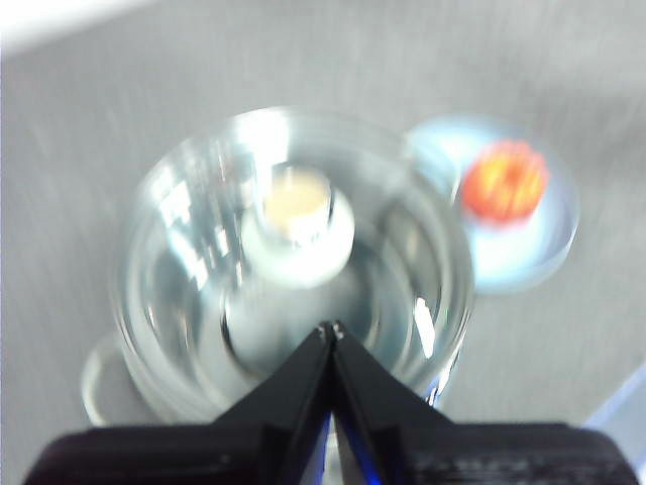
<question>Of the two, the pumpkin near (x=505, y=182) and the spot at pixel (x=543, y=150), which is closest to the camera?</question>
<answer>the pumpkin near (x=505, y=182)</answer>
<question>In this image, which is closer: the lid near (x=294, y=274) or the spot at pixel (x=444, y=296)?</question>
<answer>the lid near (x=294, y=274)</answer>
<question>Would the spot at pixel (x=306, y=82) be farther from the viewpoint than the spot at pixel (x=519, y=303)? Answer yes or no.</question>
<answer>yes</answer>
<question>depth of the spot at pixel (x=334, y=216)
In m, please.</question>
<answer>0.272 metres</answer>
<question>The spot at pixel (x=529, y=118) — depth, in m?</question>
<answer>0.575 metres</answer>
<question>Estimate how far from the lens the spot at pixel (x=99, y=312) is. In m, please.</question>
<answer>0.435 metres</answer>
